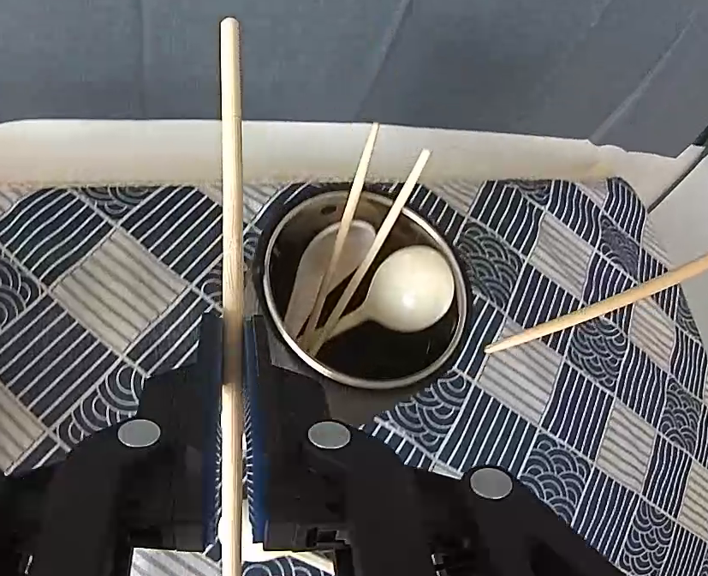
What depth would a depth sensor at the camera report for point (502, 211)?
(a) 51.2 centimeters (b) 6.0 centimeters (c) 25.0 centimeters (d) 12.3 centimeters
a

What's the depth to point (146, 504)?
(a) 3.5 centimeters (b) 30.2 centimeters (c) 7.2 centimeters (d) 14.7 centimeters
c

Estimate the real-world distance between point (502, 211) and point (585, 300).
(a) 94.7 centimeters (b) 48.5 centimeters (c) 12.7 centimeters (d) 24.8 centimeters
c

Please tell me the depth of point (492, 21) as seen from the camera.
(a) 62.8 centimeters (b) 40.0 centimeters
b

Estimate the camera's range to point (456, 54).
(a) 442.0 centimeters (b) 42.9 centimeters (c) 93.4 centimeters (d) 203.1 centimeters
b

From this vantage point, how far off is point (585, 300)?
(a) 107.0 centimeters (b) 50.7 centimeters
b

How far off is point (488, 495) from whoever took this picture?
(a) 7.5 centimeters (b) 11.7 centimeters
a

Given 4 centimeters, is point (152, 394) nearer the camera than that?
(a) Yes (b) No
b

